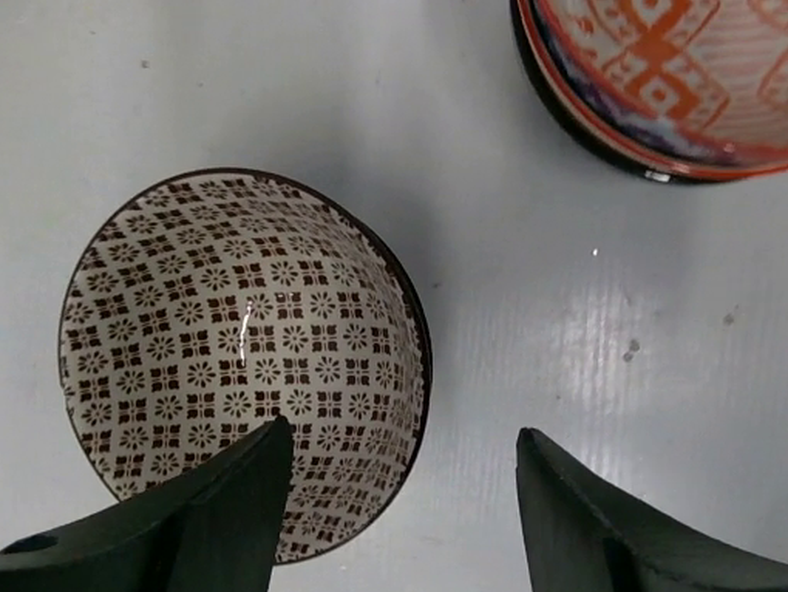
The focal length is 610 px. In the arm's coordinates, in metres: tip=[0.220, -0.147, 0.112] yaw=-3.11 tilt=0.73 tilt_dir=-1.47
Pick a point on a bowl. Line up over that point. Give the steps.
Bowl: at (232, 302)
Going straight down, the gripper lands at: (410, 423)
Offset right in the picture ≈ -0.070 m
Offset up in the picture ≈ 0.030 m
Picture right, in the arm's axes = (cos(yaw), sin(yaw)) = (cos(-3.11), sin(-3.11)) = (-1.000, -0.032)
Picture up, in the arm's axes = (-sin(yaw), cos(yaw)) = (0.032, -1.000)
Move = offset right × picture right + offset up × picture up = -0.070 × (-1.000, -0.032) + 0.030 × (0.032, -1.000) = (0.071, -0.028) m
New position = tip + move = (0.220, -0.147) + (0.071, -0.028) = (0.291, -0.175) m
Length of the move = √(0.071² + (-0.028)²) = 0.076 m
Lined up to begin with (within 0.02 m)? 0.076 ≥ 0.02, so no
